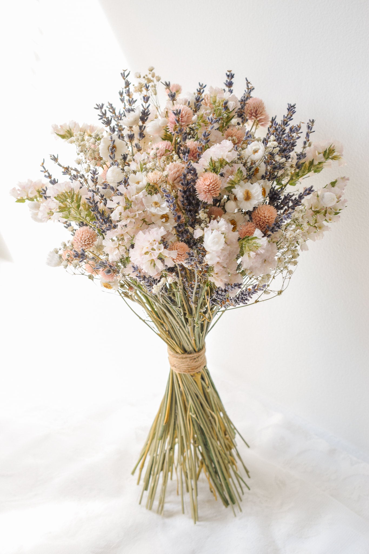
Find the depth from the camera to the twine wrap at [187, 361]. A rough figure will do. 0.57 meters
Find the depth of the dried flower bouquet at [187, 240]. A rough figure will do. 0.46 meters
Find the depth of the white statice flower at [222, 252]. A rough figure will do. 0.43 meters
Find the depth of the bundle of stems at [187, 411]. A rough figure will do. 0.59 meters
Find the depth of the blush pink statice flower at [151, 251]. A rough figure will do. 0.43 meters
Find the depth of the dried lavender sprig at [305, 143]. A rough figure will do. 0.48 meters
